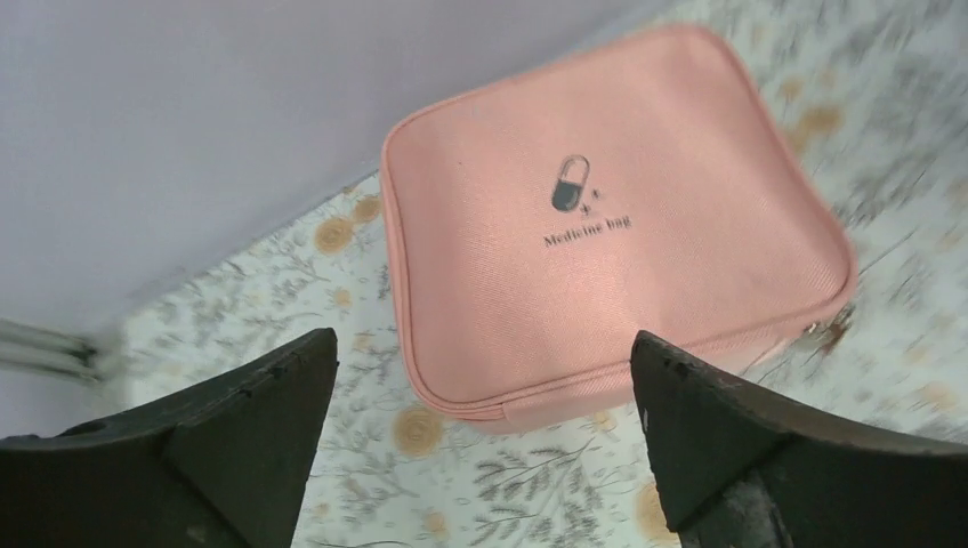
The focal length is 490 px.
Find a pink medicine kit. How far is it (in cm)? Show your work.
Pixel: (606, 211)
Edges: (394, 302), (797, 165)
Apparent size = √((797 - 394)² + (302 - 165)²) = 426 px
Physical size ≈ 24.9 cm
Distance = focal length · physical size / apparent size = 490 · 24.9 / 426 = 28.6 cm
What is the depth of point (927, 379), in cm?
30.2
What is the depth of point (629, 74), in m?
0.326
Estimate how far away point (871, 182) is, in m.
0.354
